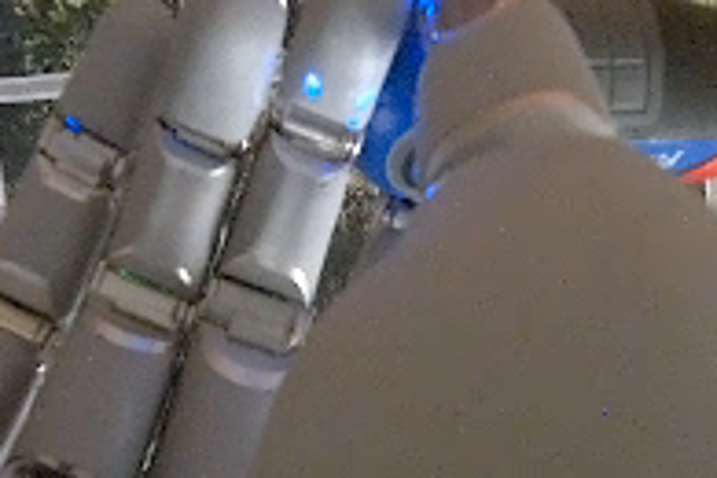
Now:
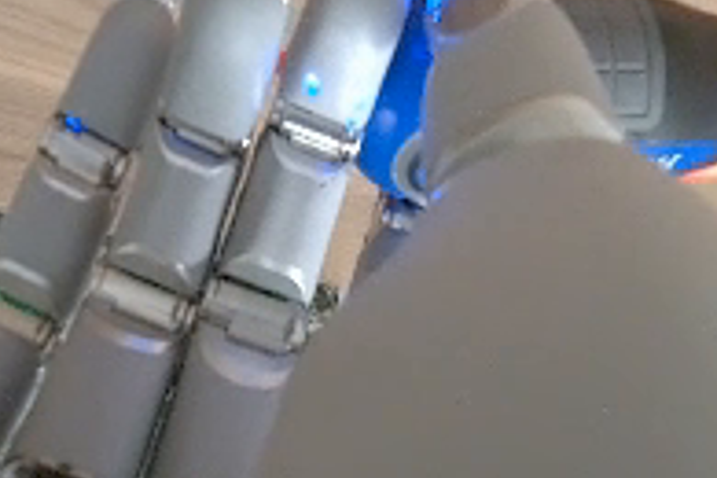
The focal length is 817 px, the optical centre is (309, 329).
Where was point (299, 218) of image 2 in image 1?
moved
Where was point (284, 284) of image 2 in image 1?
moved
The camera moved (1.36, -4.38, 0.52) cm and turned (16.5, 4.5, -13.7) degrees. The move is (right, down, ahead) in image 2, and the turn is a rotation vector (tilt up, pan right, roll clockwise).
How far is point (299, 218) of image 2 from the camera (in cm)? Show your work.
In image 1: it moved, so can't triangulate
Estimated depth ≈ 12.0 cm
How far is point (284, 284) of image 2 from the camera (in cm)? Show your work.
In image 1: it moved, so can't triangulate
Estimated depth ≈ 11.9 cm
